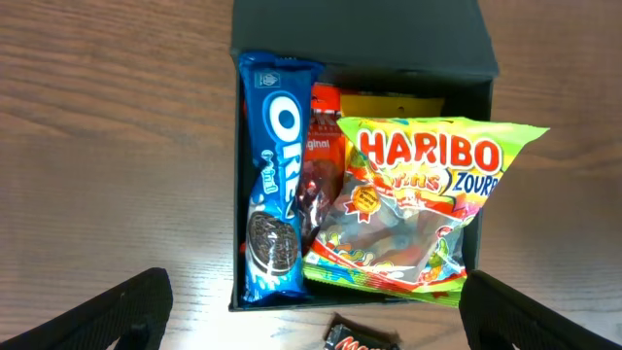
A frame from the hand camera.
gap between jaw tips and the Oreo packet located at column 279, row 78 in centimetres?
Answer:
15.1 centimeters.
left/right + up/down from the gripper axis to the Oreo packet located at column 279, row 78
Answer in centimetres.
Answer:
2.2 centimeters to the left, 3.8 centimeters up.
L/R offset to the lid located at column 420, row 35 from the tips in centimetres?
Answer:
8.0 centimeters to the right.
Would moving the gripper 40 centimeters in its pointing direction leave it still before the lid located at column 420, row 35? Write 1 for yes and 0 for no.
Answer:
0
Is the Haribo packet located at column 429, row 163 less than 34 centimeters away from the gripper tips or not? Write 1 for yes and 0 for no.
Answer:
1
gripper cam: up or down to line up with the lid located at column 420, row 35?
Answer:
Up.
